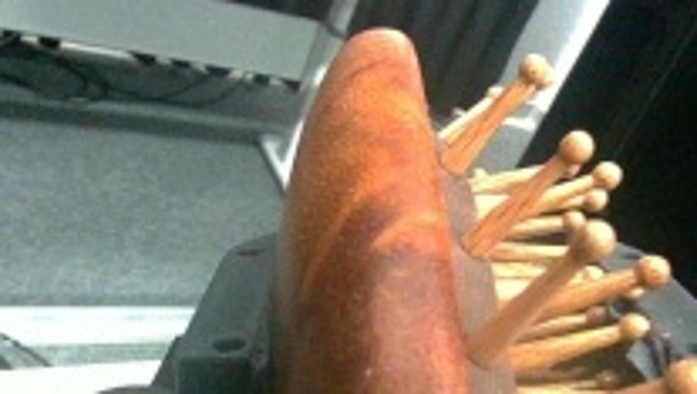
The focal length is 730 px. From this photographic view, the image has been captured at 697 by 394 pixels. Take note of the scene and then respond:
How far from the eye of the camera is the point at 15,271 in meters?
1.27

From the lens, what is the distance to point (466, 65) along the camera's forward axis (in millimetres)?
2436

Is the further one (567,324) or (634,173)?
(634,173)

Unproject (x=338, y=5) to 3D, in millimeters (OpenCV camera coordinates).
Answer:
(-20, -409, 1628)

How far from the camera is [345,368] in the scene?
0.215 feet

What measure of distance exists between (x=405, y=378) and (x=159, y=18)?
1.62 metres

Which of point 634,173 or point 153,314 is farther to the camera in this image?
point 634,173

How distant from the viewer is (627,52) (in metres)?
1.34

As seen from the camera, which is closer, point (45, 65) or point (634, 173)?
point (634, 173)

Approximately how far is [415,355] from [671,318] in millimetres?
41

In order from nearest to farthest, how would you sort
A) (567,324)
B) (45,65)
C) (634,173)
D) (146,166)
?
(567,324)
(634,173)
(146,166)
(45,65)

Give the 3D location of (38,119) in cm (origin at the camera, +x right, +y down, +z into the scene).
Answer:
(-69.7, -17.0, 168.6)

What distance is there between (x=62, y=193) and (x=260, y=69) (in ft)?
1.72

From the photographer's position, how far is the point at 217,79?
2178mm

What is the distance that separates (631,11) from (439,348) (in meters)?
1.38

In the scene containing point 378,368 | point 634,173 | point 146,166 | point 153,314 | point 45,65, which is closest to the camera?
point 378,368

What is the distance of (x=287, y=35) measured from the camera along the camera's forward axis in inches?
66.36

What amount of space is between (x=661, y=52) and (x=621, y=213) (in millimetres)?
325

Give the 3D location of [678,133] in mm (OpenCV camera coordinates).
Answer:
(616, -117, 1364)

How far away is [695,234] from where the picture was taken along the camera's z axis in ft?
4.32

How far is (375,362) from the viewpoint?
0.209 ft

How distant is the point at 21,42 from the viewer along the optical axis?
191.2cm
